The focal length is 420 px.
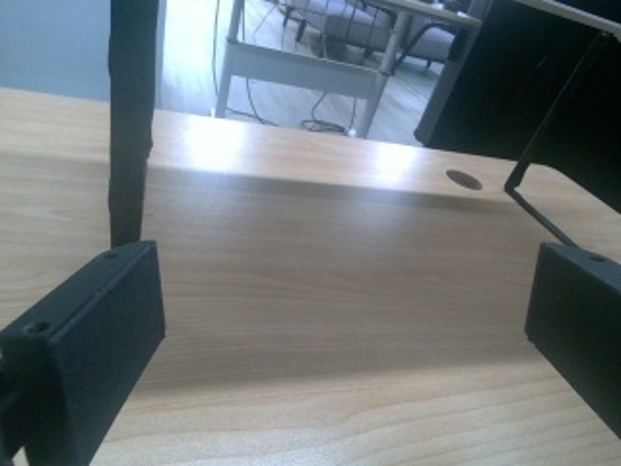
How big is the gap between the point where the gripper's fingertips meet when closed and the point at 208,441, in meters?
0.102

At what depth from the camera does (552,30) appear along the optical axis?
131.4cm

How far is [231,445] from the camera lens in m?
0.165

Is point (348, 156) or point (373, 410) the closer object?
point (373, 410)

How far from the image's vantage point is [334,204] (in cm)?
35.0

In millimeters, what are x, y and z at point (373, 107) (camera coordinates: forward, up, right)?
(2089, 617, 310)

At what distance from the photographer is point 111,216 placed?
171mm

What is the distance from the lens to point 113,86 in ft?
0.471

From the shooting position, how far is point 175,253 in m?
0.251

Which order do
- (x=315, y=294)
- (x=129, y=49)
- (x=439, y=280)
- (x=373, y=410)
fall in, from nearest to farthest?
(x=129, y=49), (x=373, y=410), (x=315, y=294), (x=439, y=280)

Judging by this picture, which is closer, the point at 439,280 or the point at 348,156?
the point at 439,280

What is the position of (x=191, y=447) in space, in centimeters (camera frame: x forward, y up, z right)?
(16.1, -8.2, -4.6)

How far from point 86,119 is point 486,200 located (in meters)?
0.387

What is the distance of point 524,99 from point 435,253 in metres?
1.339

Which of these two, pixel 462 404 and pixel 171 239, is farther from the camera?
pixel 171 239

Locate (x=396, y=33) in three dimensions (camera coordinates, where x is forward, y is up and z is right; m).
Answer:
(1.948, 0.917, 0.397)

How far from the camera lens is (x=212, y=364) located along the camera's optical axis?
0.638 ft

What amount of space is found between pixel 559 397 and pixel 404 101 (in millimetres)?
3238

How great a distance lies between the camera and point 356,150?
0.462 meters

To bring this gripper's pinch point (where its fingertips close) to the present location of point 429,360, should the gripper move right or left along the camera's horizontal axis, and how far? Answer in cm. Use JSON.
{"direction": "right", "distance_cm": 5.7}

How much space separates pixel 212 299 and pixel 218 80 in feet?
8.127

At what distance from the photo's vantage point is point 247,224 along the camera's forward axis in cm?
29.4

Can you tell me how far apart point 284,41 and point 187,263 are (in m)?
3.339

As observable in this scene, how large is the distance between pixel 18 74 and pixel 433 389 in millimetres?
1719

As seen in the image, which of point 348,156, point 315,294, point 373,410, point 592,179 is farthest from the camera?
point 592,179

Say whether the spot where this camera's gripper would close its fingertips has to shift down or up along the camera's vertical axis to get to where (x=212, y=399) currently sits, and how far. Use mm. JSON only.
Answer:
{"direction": "down", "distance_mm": 63}

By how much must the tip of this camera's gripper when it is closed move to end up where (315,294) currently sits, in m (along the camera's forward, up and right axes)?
(0.139, -0.029, -0.006)
